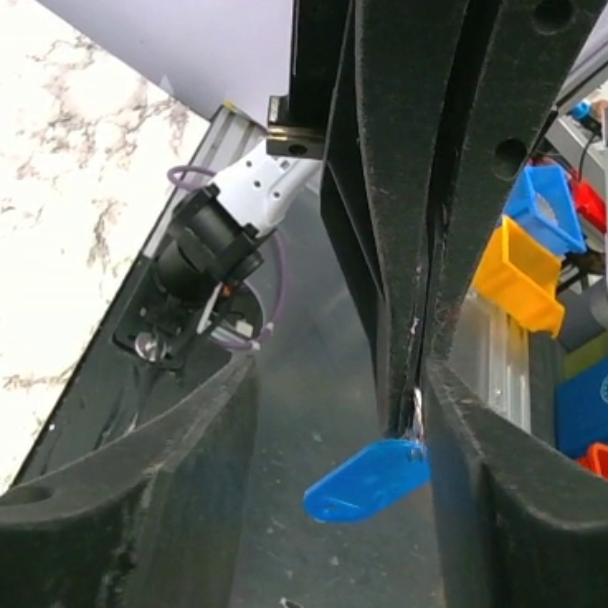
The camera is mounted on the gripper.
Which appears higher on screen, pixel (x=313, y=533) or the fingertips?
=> The fingertips.
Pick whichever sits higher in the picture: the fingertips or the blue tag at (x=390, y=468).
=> The fingertips.
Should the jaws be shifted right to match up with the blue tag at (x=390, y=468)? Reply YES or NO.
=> YES.
